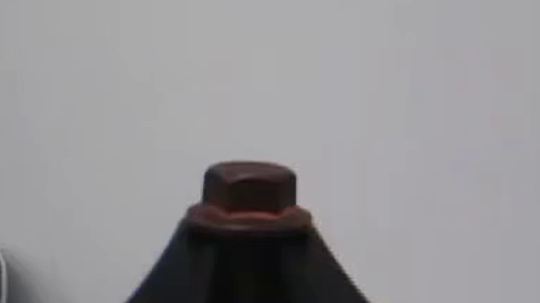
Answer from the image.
the rusty bolt length ... 0.015 m
distance from camera to the rusty bolt ... 0.104 m
